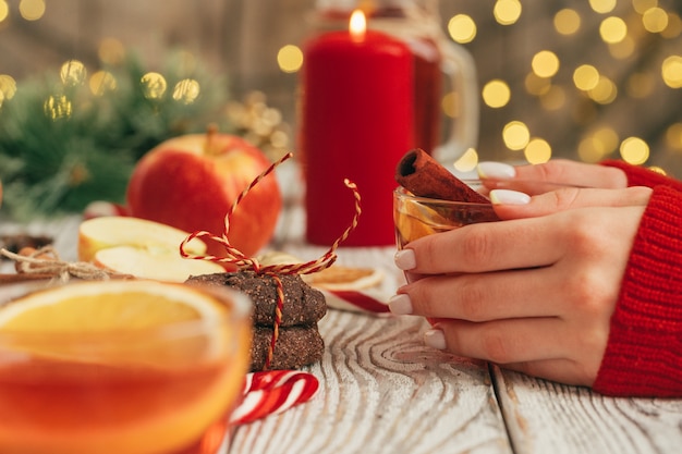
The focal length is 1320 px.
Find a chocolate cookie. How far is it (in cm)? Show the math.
Position in the image: (266, 296)
Edge pixels: (191, 277), (326, 313)
Size in the image = √((326 - 191)² + (313 - 277)²) = 140 px
Real size ≈ 5.5 cm
Distance from the camera = focal length × real size / size in the image = 1320 × 5.5 / 140 = 51.9 cm
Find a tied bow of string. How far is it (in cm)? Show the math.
Position in the image: (271, 268)
Edge pixels: (186, 257), (361, 211)
Size in the image = √((361 - 186)² + (257 - 211)²) = 181 px
Real size ≈ 7.2 cm
Distance from the camera = focal length × real size / size in the image = 1320 × 7.2 / 181 = 52.5 cm
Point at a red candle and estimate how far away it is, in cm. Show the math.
Position in the image: (354, 131)
Edge pixels: (345, 244), (363, 17)
Size in the image = √((363 - 345)² + (244 - 17)²) = 228 px
Real size ≈ 13.9 cm
Distance from the camera = focal length × real size / size in the image = 1320 × 13.9 / 228 = 80.5 cm
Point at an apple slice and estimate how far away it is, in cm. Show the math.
Position in the image: (141, 248)
Edge pixels: (78, 235), (223, 268)
Size in the image = √((223 - 78)² + (268 - 235)²) = 149 px
Real size ≈ 7.1 cm
Distance from the camera = focal length × real size / size in the image = 1320 × 7.1 / 149 = 62.9 cm
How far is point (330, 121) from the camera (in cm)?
80.7
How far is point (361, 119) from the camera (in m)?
0.804
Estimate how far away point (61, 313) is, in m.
0.418
